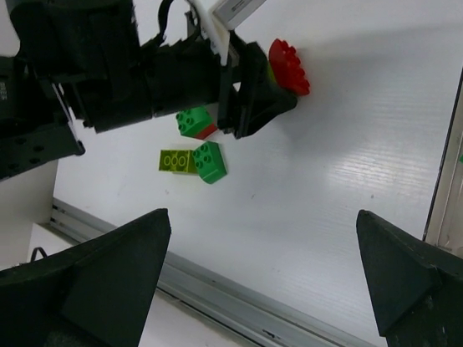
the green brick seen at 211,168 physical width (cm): 3.7
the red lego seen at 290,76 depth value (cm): 34.7
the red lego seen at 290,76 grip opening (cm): 3.0
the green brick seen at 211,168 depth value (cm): 42.0
